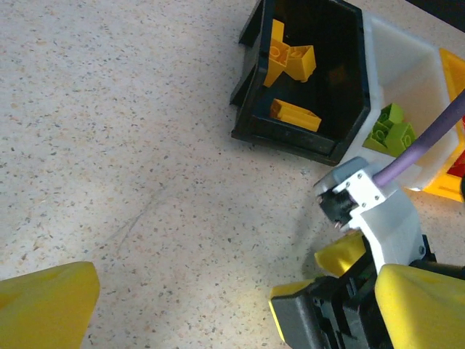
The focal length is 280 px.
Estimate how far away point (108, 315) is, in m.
0.21
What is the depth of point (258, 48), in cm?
24.9
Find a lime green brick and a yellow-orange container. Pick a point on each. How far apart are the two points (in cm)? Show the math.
Lime green brick: at (401, 136), depth ~ 32.0 cm
Yellow-orange container: at (445, 185), depth ~ 33.4 cm
Gap across the image ~ 8.4 cm
Depth gap = 33.4 - 32.0 = 1.4 cm
Distance = sqrt(gap across the image**2 + depth gap**2) = sqrt(8.4**2 + 1.4**2) = 8.5 cm
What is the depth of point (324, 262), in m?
0.27
